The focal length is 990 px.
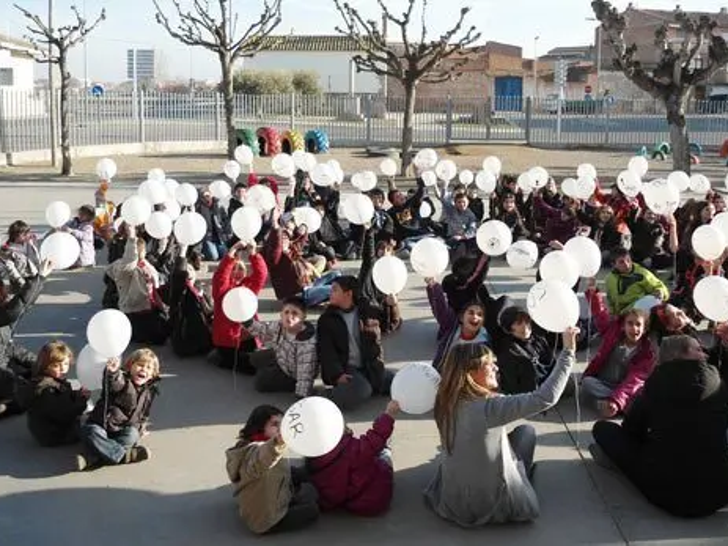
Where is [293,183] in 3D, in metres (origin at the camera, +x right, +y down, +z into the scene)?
(-0.87, -1.10, 12.17)

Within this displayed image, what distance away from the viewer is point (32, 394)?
226 inches

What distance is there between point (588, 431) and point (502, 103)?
2772 cm

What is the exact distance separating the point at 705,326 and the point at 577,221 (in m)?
3.39

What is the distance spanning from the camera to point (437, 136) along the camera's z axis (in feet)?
107

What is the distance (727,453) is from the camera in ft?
16.0

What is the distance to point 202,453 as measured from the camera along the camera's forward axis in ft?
19.1

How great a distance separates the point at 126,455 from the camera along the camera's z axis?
5.61m

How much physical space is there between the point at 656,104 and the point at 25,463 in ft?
159

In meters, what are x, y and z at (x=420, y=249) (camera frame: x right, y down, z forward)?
(0.38, -0.16, 6.56)

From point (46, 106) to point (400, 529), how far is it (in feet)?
78.8

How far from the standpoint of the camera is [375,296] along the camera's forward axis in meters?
8.59

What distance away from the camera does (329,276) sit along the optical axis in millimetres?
9855

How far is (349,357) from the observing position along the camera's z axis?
6665 mm

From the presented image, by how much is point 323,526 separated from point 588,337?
351cm

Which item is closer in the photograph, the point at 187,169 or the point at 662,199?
the point at 662,199

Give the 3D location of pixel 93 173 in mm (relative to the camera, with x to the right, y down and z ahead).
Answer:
(-6300, -2309, 23178)

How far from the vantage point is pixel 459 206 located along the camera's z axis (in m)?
12.4

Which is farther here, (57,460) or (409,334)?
(409,334)

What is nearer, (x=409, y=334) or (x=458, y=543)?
(x=458, y=543)

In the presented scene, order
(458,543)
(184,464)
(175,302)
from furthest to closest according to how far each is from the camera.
(175,302) > (184,464) > (458,543)

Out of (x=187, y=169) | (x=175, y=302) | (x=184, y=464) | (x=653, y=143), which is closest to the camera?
(x=184, y=464)

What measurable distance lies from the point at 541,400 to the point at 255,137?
74.7 ft
